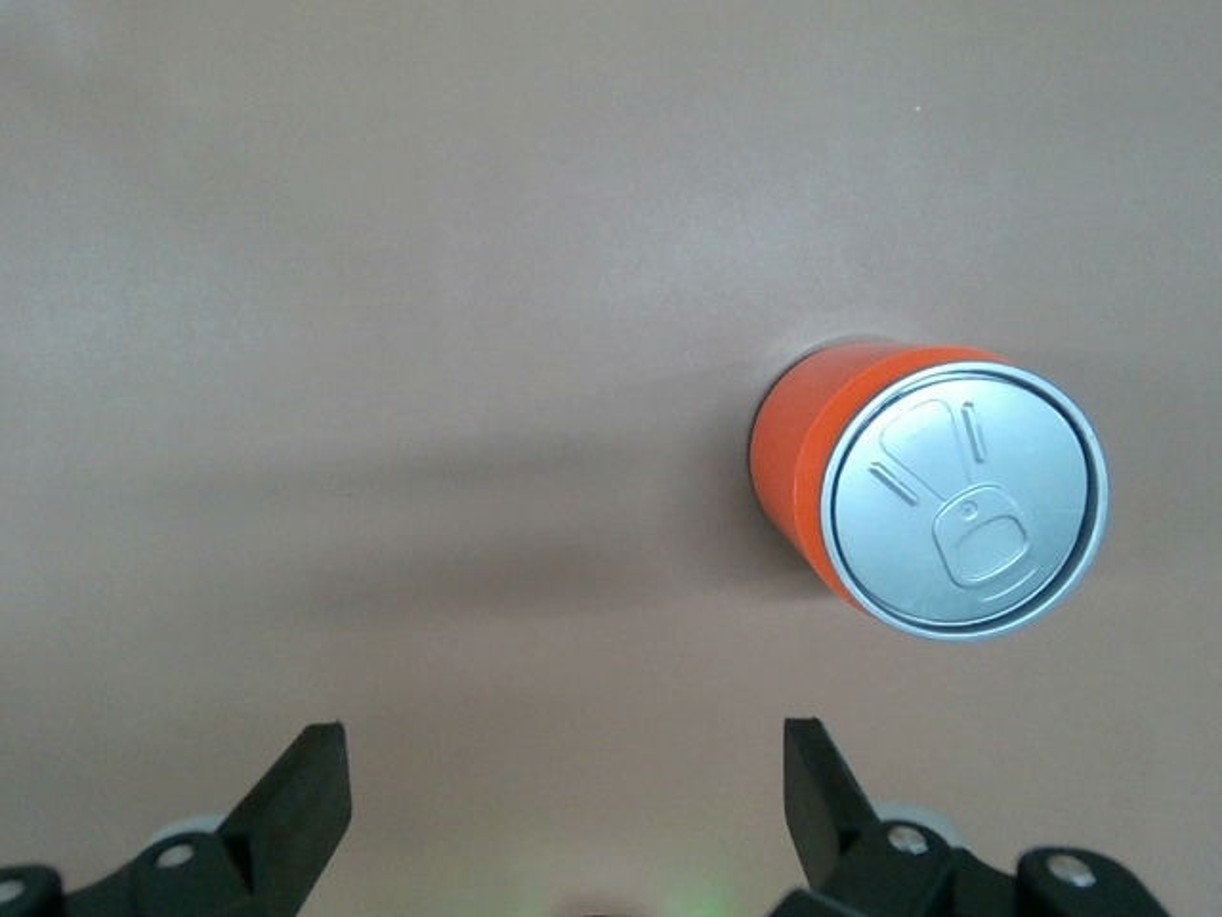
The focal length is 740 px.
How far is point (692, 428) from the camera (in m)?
0.624
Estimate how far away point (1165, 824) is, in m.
0.671
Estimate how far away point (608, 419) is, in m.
0.625
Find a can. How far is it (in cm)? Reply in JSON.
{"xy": [936, 476], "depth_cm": 42.2}
